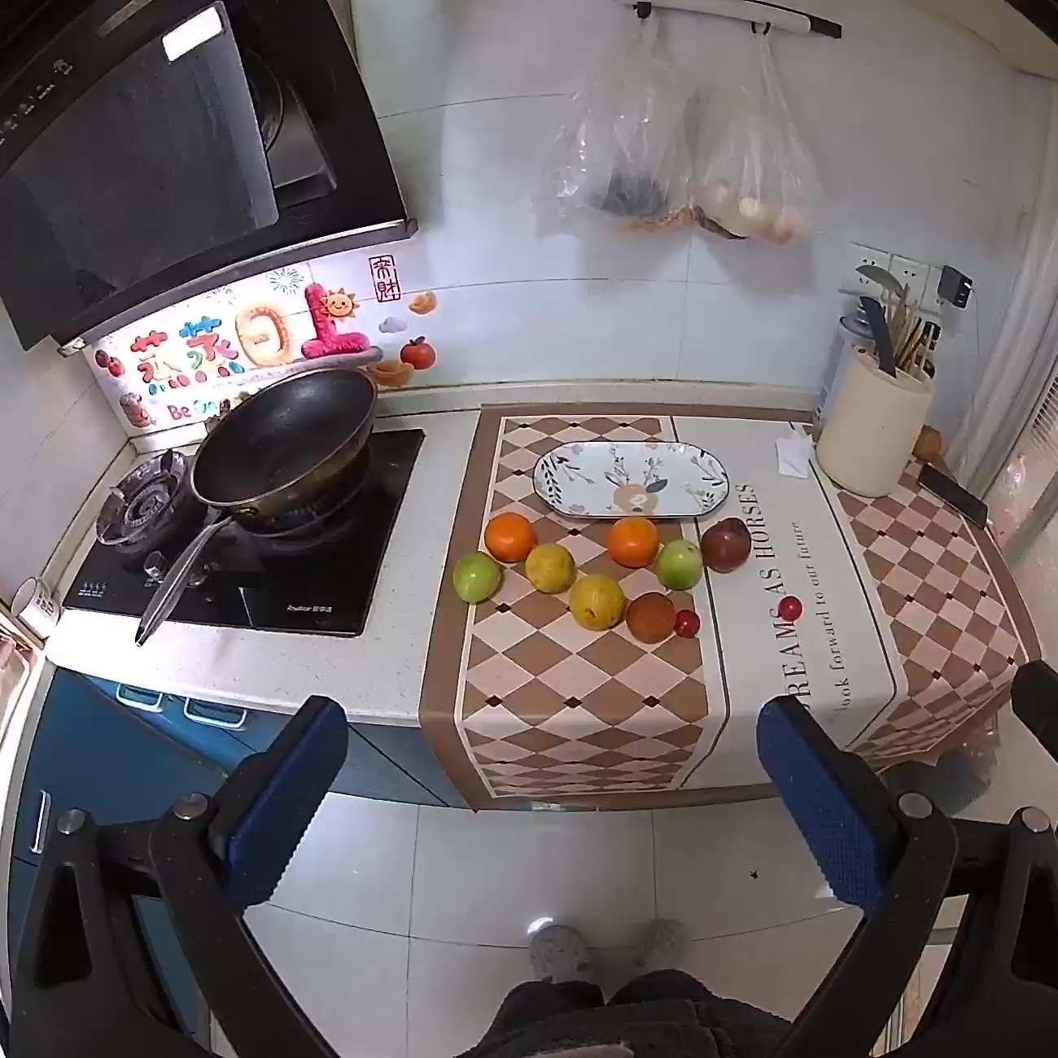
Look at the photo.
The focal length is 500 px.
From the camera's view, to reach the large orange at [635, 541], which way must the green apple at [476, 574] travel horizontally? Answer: Right
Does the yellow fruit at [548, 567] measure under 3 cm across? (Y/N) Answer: N
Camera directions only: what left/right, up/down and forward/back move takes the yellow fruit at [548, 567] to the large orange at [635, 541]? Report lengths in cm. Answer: 10.4 cm right, 3.1 cm up, 2.2 cm forward
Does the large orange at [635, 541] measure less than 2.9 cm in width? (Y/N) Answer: N
